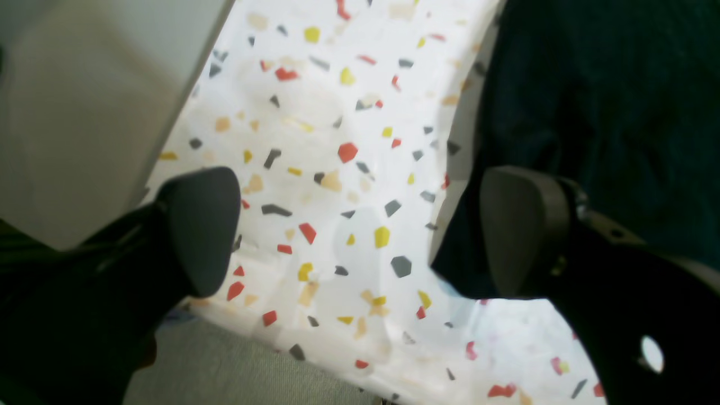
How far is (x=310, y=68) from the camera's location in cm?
20.3

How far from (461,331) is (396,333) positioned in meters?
0.043

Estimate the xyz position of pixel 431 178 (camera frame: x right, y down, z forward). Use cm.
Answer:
(4.3, -1.8, 20.2)

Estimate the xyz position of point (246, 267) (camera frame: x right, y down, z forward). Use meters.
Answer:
(-0.076, 0.039, 0.194)

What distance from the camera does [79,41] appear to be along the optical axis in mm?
202

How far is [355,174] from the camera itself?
7.92 inches

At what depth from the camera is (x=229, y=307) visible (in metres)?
0.186

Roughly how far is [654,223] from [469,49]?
0.503 ft

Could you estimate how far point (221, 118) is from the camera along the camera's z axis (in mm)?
195

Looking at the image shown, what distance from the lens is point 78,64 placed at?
201mm

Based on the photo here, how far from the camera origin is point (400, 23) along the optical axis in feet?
0.676

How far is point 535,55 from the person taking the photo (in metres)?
0.205

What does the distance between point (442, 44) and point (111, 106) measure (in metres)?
0.224

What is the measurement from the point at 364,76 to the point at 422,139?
0.057m

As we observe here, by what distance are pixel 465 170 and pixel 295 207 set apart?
0.115 m

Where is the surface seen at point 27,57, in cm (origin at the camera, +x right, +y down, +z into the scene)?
(-23.0, -10.0, 20.1)

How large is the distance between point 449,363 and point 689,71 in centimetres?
26.0

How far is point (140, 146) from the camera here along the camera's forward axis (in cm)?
19.8
